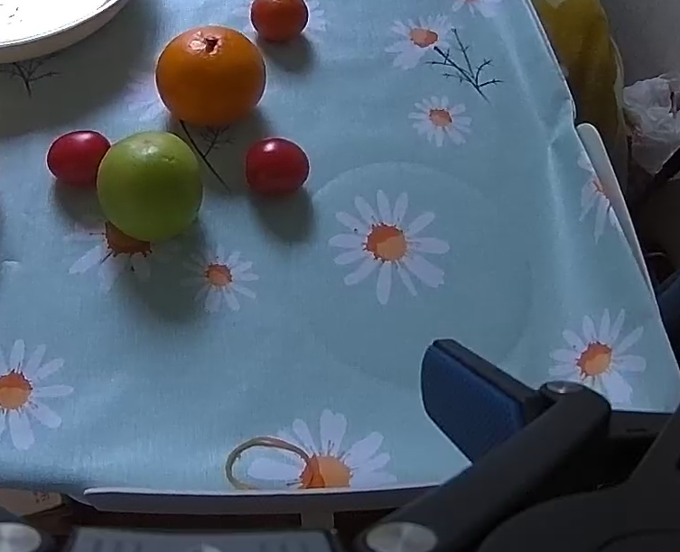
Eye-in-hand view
Quick one: depth of point x=418, y=277? I need it in cm. Round it. Answer: The depth is 35 cm.
how far apart point x=418, y=277 and point x=126, y=173
I need it in cm. Round it. Answer: Somewhere around 16 cm.
depth of point x=125, y=280
I need it in cm. Round it. Answer: About 32 cm from the camera.
Tell me the distance from the viewpoint to point x=73, y=137. I need it in cm. Round it. Answer: Its depth is about 33 cm.
